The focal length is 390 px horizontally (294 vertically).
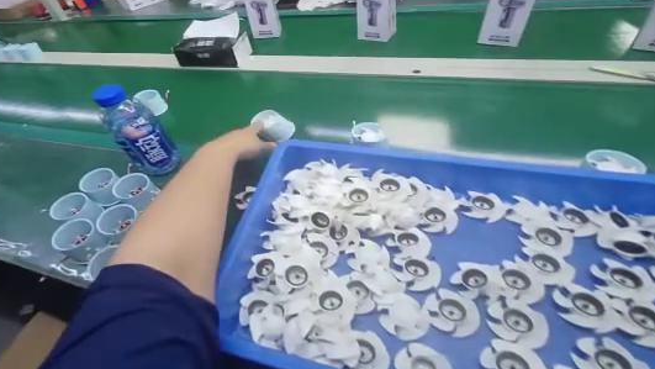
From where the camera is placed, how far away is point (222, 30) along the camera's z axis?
2.575 ft

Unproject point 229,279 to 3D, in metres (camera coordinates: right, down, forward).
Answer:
(-0.106, 0.128, 0.461)

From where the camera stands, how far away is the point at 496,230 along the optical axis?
0.527 meters

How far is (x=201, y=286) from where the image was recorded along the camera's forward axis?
0.353 metres

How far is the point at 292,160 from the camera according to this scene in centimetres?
53.7

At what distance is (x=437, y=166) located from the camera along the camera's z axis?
1.772 feet

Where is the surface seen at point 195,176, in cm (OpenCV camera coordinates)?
(-14.1, -0.7, 42.1)

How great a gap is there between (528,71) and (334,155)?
0.486 metres

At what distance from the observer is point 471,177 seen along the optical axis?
1.786 feet

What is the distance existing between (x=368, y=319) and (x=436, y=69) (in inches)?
23.46

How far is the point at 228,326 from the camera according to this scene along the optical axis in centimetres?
46.8

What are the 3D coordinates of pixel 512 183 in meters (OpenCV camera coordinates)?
(0.217, -0.010, 0.541)

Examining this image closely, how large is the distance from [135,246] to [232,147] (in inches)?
8.48

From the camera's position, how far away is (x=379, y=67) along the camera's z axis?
82.1 centimetres

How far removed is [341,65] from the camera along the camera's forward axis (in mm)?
832
